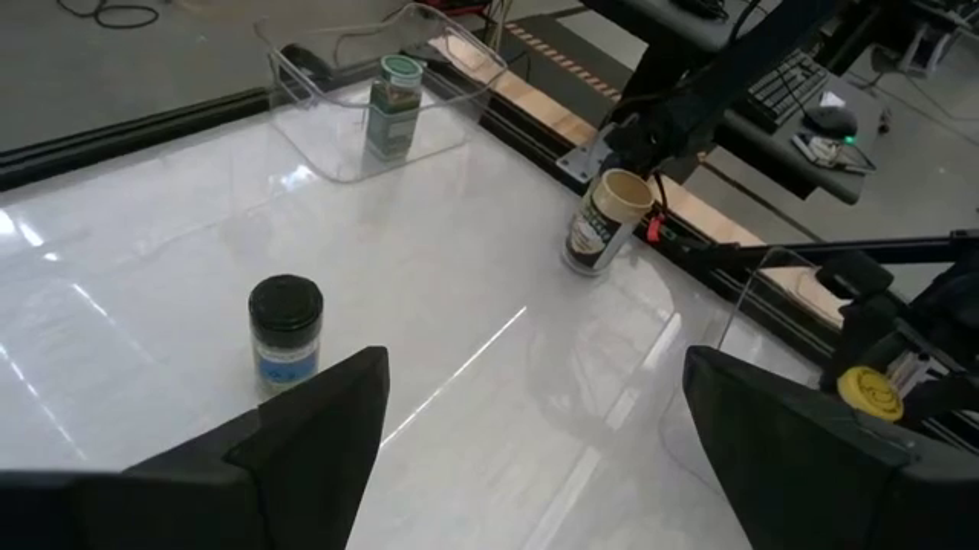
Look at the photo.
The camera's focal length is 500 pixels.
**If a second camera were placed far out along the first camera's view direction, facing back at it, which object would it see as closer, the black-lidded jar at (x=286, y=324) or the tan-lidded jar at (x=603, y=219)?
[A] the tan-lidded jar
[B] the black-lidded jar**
A

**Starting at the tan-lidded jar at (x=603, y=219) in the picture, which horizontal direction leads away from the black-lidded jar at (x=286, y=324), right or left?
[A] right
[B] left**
A

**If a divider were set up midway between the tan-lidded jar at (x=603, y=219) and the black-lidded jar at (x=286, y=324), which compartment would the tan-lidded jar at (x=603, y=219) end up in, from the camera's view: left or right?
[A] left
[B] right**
B

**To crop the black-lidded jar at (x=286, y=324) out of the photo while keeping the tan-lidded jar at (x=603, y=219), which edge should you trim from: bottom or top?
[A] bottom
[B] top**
A

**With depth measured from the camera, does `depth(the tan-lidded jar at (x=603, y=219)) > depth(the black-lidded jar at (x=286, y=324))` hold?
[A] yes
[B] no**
A

